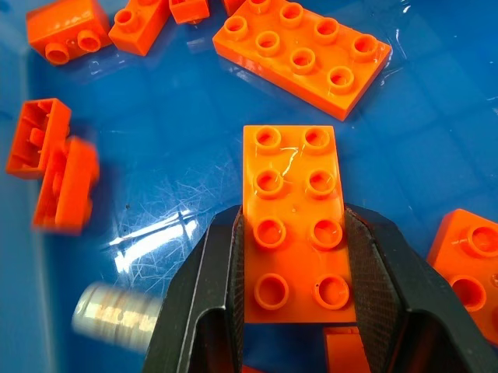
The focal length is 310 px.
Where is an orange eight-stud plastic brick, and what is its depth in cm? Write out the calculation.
Position in the image: (294, 221)
Endpoints: (296, 126), (300, 321)
Size in the image = sqrt((300 - 296)^2 + (321 - 126)^2) = 195 px
Real size ≈ 6.3 cm
Depth = focal length * real size / size in the image = 310 * 6.3 / 195 = 10.0 cm
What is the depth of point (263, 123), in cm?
12.3
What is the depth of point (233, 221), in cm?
8.2
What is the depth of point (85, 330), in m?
0.096
